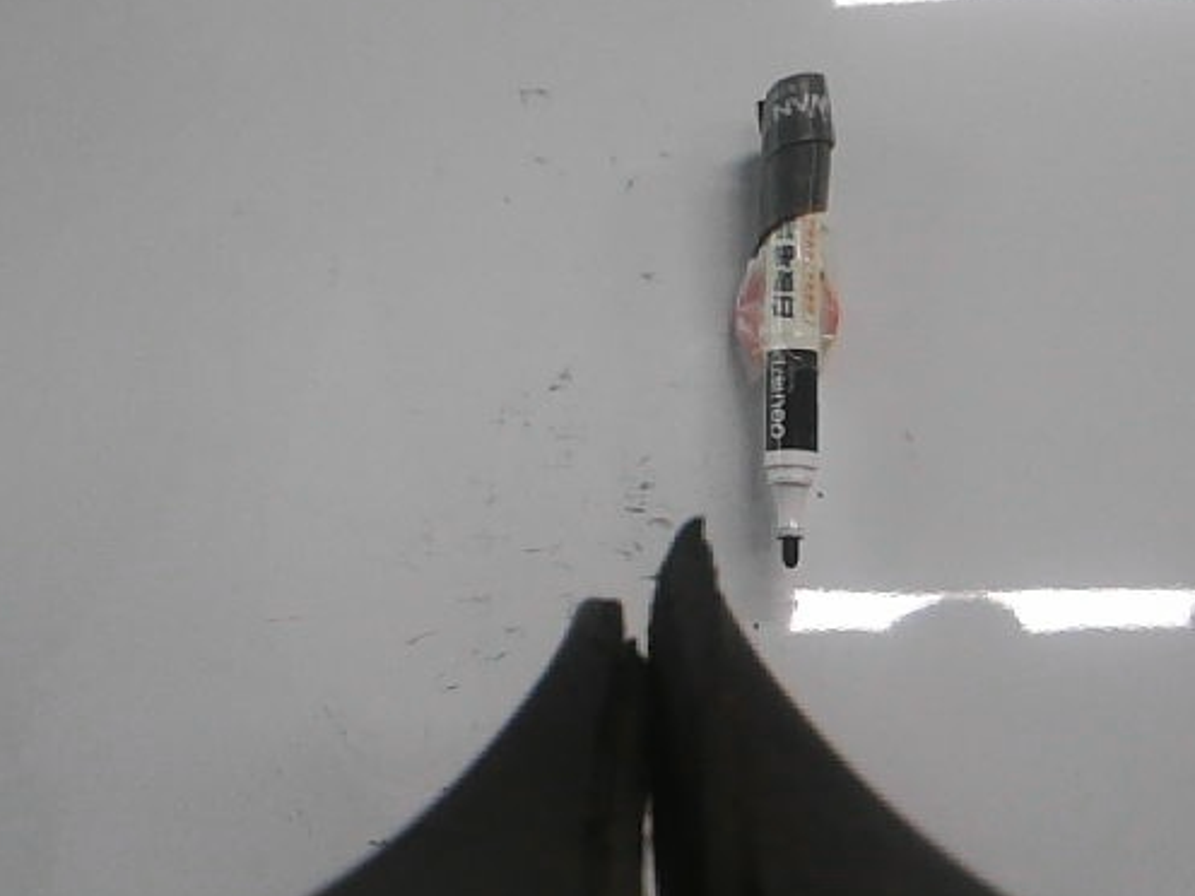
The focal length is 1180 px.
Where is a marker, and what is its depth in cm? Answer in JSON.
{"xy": [796, 109], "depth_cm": 32.9}
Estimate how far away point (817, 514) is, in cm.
33.4
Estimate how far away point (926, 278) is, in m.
0.35
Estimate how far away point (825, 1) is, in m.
0.37
